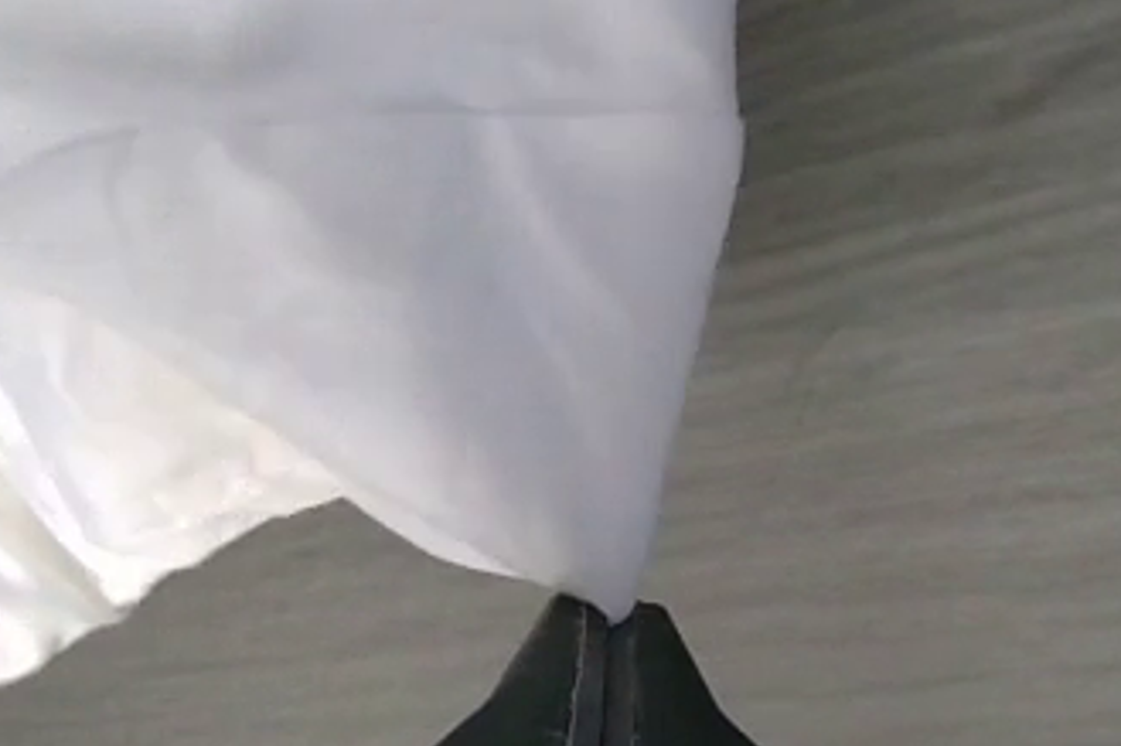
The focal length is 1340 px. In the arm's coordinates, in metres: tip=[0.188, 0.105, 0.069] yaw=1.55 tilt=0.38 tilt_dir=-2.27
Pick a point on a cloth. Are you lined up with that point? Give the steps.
Cloth: pixel (141, 93)
Where the gripper would land: (733, 358)
Error right in the picture ≈ -0.071 m
Error up in the picture ≈ 0.042 m
Picture right, in the arm's axes = (cos(yaw), sin(yaw)) = (cos(1.55), sin(1.55)) = (0.021, 1.000)
Picture up, in the arm's axes = (-sin(yaw), cos(yaw)) = (-1.000, 0.021)
Move = error right × picture right + error up × picture up = -0.071 × (0.021, 1.000) + 0.042 × (-1.000, 0.021) = (-0.043, -0.070) m
New position = tip + move = (0.188, 0.105) + (-0.043, -0.070) = (0.145, 0.035) m
Distance to move = √((-0.043)² + (-0.070)²) = 0.082 m
Lined up (within 0.02 m)? 0.082 ≥ 0.02, so no
